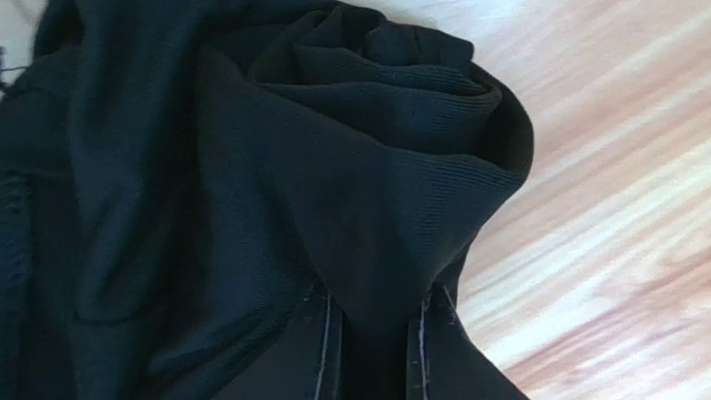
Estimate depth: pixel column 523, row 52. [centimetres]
17.1 centimetres
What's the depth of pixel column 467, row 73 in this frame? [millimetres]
162 millimetres
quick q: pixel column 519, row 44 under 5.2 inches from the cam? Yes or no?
no
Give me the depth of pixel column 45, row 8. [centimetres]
15.4 centimetres
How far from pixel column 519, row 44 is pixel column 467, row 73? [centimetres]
1.8 centimetres
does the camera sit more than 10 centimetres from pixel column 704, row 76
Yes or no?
yes
